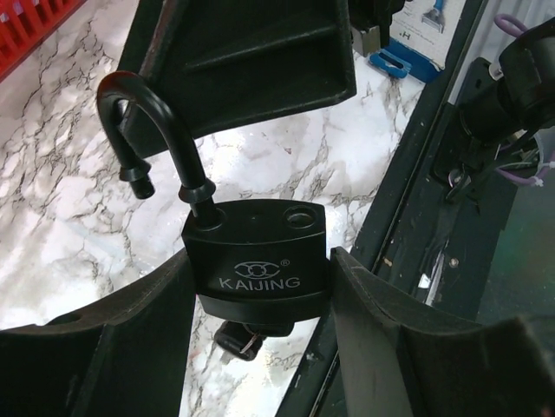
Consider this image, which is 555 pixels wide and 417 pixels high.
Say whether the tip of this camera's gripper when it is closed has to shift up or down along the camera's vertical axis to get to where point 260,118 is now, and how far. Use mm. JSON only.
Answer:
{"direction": "up", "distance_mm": 51}

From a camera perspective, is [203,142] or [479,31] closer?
[203,142]

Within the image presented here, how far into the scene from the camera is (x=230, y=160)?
0.35 meters

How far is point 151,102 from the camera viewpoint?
0.335ft

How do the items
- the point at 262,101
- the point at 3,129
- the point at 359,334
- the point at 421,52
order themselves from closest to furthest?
the point at 359,334, the point at 262,101, the point at 3,129, the point at 421,52

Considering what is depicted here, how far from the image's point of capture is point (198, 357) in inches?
11.79

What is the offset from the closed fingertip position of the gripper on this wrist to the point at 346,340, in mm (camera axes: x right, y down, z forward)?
(27, 21, -44)

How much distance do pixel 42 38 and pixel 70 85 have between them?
5.7cm

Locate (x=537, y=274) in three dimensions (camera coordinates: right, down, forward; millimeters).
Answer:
(306, 73, 399)

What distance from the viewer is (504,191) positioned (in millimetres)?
416

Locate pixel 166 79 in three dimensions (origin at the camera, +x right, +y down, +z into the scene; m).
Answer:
(-0.035, -0.041, 0.105)

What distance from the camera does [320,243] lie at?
0.12 meters

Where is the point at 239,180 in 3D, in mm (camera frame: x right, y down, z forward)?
(-41, -33, 346)

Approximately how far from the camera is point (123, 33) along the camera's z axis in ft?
1.16

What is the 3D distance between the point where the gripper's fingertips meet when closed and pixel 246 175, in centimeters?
21.0

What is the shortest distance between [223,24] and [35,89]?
0.32 meters

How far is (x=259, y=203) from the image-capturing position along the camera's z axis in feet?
0.44

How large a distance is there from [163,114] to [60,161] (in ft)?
0.88

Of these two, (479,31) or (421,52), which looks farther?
(479,31)

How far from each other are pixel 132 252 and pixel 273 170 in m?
0.16

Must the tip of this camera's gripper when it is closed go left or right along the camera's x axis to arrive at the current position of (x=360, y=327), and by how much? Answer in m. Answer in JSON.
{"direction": "right", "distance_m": 0.027}

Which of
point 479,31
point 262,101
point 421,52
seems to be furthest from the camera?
point 479,31

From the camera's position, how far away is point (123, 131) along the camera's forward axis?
0.384ft

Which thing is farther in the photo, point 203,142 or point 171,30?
point 203,142

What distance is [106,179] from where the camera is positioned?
1.037 ft

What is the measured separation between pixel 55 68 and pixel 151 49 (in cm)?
30.6

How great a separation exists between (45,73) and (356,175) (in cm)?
33.1
